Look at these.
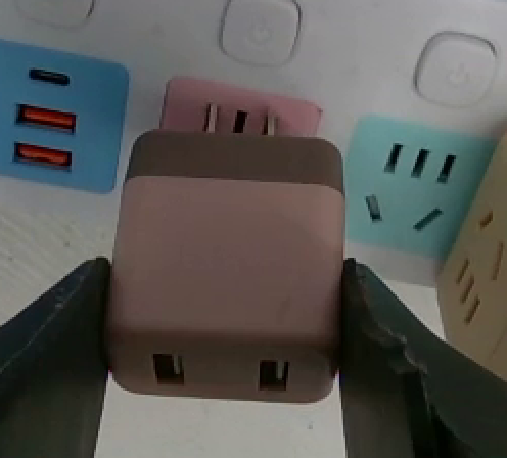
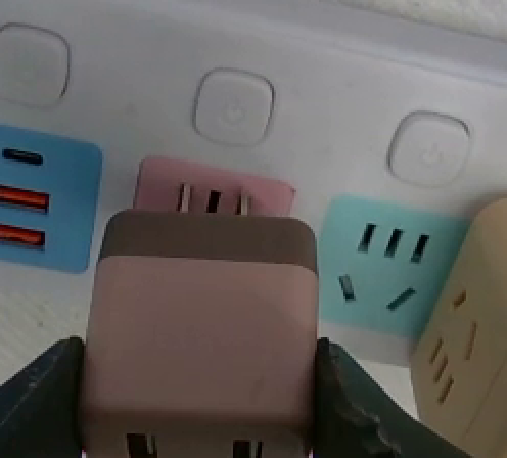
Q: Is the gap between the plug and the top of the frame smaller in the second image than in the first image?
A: no
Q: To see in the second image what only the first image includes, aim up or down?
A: down
